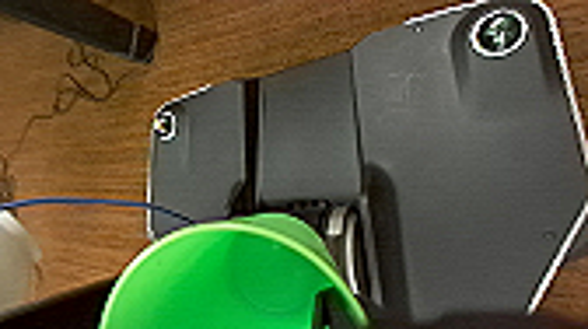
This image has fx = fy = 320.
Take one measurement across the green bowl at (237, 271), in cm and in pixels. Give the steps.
Actual span ≈ 8.1 cm
Edges: (124, 271), (337, 271)
Span in the image = 337 - 124 = 213 px
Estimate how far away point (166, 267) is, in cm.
13.5
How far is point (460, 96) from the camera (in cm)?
38.1
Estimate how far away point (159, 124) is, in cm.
60.7
